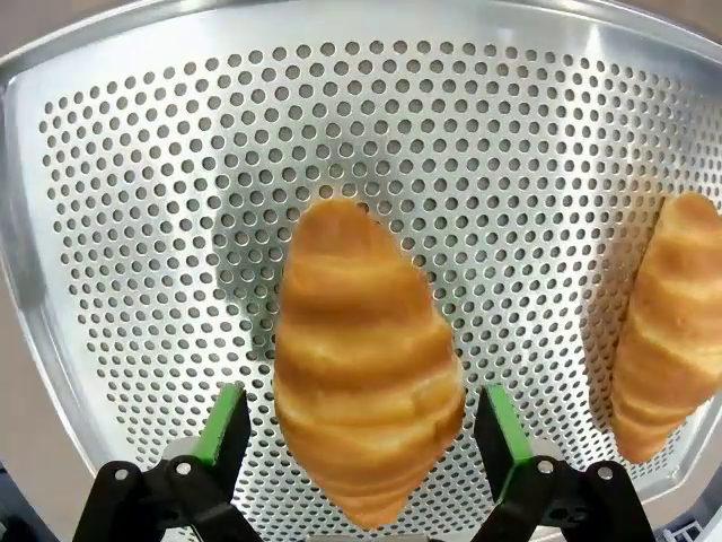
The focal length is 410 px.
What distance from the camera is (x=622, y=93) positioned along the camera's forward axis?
130 millimetres

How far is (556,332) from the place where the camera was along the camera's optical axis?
0.547 ft

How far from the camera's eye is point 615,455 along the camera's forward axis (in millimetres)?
207

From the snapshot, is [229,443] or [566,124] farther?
[566,124]

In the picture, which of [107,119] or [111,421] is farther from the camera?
[111,421]

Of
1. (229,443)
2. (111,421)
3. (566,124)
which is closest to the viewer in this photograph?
(229,443)

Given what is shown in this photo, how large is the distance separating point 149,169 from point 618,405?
0.232 metres

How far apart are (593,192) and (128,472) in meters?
0.184

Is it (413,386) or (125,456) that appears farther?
(125,456)

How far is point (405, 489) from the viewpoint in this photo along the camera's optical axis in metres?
0.141

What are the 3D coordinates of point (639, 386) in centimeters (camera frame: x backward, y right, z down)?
(-14.9, 12.5, 4.8)

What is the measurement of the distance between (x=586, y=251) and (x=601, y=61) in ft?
0.263

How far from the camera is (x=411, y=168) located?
0.139m

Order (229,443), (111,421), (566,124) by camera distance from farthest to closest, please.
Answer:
(111,421) > (566,124) > (229,443)

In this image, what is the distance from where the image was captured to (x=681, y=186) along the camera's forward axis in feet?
0.480

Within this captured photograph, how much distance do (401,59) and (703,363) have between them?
0.169 meters

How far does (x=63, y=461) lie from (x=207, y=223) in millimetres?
187

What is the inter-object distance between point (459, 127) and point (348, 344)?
83 mm

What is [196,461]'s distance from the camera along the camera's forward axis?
9.1cm

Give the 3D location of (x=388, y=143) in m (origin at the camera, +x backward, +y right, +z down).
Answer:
(-0.135, 0.009, -0.047)

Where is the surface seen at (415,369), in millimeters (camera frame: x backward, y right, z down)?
(-120, 16, 27)

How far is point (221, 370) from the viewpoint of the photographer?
0.162m

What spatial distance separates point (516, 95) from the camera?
0.130 m
